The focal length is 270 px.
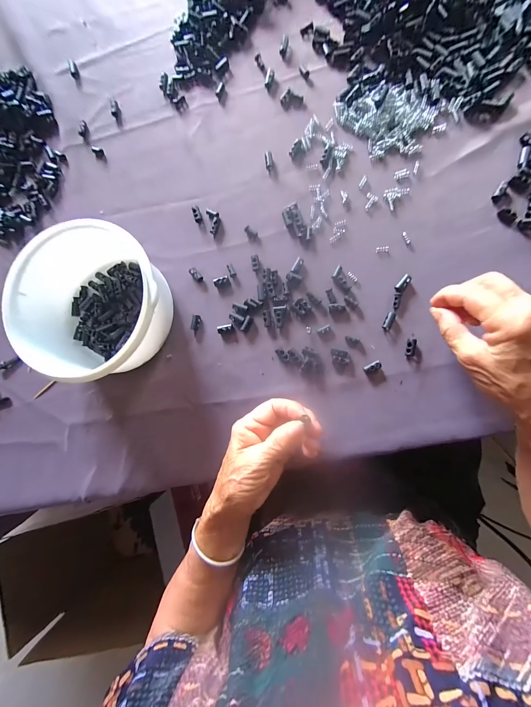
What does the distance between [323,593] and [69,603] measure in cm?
87.4

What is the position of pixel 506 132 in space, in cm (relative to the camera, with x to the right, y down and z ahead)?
(25.8, -23.7, 29.3)

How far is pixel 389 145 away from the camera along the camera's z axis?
1.013 feet

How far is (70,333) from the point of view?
34.2cm

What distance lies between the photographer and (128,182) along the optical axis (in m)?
0.357

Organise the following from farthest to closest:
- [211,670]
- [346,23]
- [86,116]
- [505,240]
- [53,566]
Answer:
[53,566], [86,116], [346,23], [505,240], [211,670]

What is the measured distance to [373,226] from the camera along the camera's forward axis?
0.309 meters

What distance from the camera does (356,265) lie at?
0.308 metres

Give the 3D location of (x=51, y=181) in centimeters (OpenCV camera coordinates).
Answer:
(-28.6, -23.0, 36.5)

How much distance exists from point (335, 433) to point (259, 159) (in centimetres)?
33.8

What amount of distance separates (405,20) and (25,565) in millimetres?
1162

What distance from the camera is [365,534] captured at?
0.291m

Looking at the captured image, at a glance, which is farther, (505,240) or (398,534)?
(505,240)

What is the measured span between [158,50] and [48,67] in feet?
0.527

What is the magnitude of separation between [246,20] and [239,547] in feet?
2.044

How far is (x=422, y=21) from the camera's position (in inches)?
11.80

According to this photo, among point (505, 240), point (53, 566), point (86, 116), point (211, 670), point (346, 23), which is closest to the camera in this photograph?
point (211, 670)

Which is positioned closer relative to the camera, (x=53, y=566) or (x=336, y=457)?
(x=336, y=457)

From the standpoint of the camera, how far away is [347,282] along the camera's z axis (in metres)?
0.307

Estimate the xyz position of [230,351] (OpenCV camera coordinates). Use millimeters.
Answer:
(-41, -3, 324)

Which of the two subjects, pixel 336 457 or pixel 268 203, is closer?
pixel 336 457

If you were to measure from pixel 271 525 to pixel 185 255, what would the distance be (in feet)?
1.120

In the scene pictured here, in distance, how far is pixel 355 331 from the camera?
0.999ft
